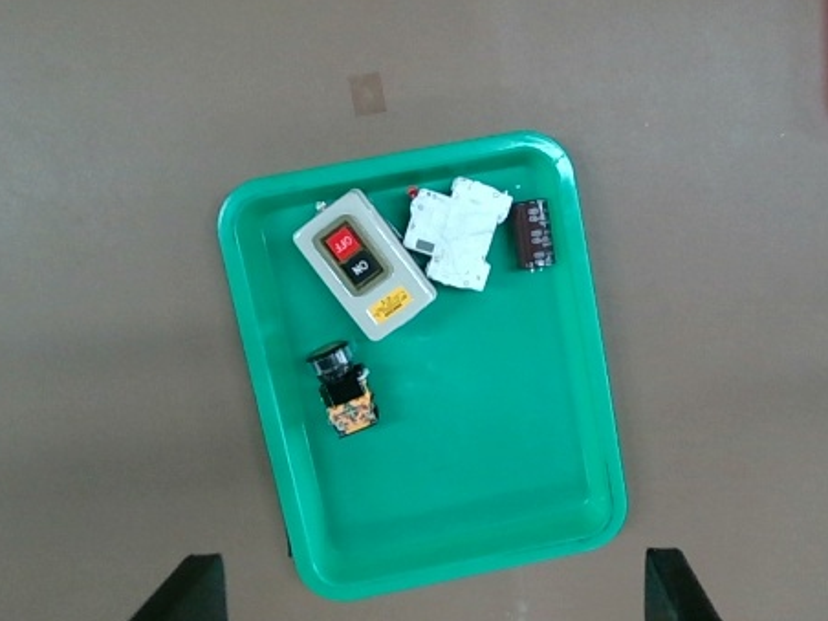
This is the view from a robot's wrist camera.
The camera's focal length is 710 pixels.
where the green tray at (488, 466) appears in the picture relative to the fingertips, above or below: above
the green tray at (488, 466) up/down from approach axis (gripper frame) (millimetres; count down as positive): 111
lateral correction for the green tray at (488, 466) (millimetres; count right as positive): 13
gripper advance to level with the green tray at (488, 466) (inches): 15.8
